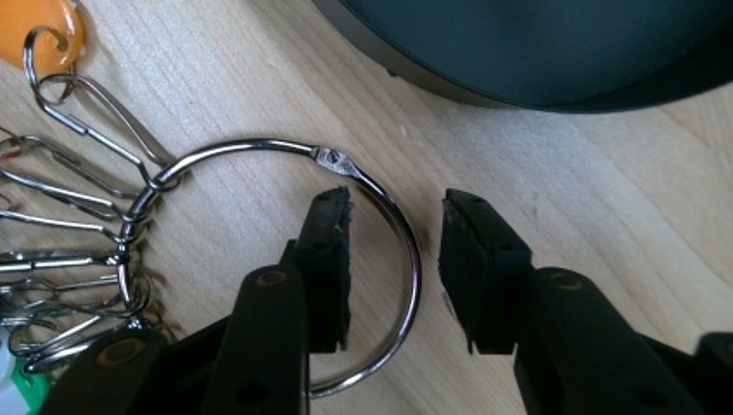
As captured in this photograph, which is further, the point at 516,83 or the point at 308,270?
the point at 516,83

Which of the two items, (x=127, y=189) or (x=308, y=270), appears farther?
(x=127, y=189)

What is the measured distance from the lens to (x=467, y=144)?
0.110m

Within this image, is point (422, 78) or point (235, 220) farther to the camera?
point (235, 220)

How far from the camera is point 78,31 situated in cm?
9.4

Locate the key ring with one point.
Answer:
(407, 260)

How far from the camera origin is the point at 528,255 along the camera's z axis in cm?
6.9

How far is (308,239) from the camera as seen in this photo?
2.97 inches

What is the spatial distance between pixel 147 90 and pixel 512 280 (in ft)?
0.335

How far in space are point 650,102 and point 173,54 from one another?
120 millimetres

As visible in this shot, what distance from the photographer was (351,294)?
4.75 inches

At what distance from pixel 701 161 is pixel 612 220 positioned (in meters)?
0.032

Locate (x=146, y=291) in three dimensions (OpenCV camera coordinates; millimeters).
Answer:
(-67, 26, 113)

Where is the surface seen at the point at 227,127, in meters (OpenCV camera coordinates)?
(-0.039, -0.022, 0.105)

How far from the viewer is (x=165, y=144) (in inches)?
4.12

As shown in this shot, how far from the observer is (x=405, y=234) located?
0.377ft

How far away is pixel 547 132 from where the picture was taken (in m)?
0.111

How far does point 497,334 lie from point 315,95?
7.5 cm
